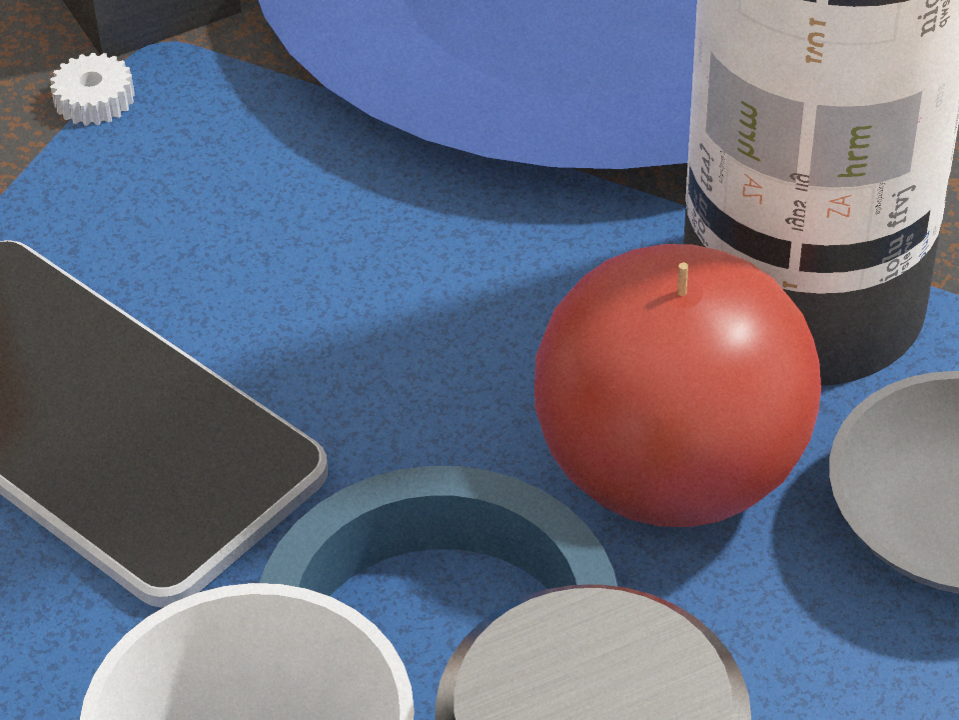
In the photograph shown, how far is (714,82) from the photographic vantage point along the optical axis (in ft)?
2.159

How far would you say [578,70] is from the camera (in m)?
0.813

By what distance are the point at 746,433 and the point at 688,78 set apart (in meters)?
0.207

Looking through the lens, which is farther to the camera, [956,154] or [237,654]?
[956,154]

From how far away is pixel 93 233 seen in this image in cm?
77.0

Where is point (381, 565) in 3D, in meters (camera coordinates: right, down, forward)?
(-0.028, 0.058, 0.677)

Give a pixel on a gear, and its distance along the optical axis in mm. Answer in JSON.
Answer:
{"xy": [92, 89], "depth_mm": 805}

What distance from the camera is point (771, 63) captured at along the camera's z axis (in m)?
0.634

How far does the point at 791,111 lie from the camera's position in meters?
0.642

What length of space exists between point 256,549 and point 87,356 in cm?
8.8

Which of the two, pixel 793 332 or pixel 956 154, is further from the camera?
pixel 956 154

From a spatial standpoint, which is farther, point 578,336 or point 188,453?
point 188,453

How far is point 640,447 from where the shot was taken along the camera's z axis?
0.637 metres

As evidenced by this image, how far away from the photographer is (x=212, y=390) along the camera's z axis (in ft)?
2.336

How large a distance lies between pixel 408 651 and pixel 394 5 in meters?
0.272

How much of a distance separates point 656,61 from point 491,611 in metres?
0.235

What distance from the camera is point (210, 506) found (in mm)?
682

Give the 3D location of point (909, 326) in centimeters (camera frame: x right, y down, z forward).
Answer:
(12.9, -1.0, 71.9)
